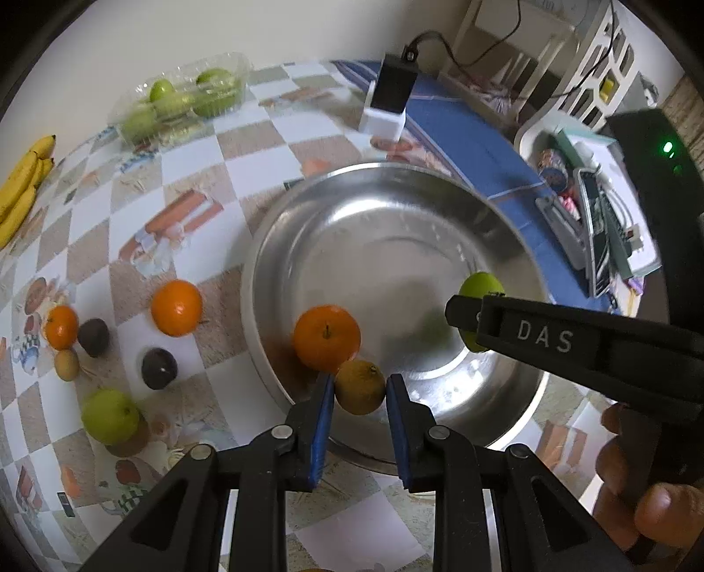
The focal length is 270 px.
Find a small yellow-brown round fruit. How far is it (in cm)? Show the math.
Location: (360, 386)
Edges: (360, 359), (360, 415)
Apparent size = 415 − 359 = 56 px
Physical size ≈ 2.6 cm
Depth = focal length × physical size / apparent size = 270 × 2.6 / 56 = 12.5 cm
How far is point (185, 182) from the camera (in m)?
0.20
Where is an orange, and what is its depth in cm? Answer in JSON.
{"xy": [177, 302], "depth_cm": 13.6}
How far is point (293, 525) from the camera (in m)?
0.13
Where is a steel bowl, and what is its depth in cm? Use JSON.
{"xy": [382, 241], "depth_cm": 21.1}
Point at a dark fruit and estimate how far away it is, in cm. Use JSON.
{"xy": [159, 368], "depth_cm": 13.2}
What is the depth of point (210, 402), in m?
0.15
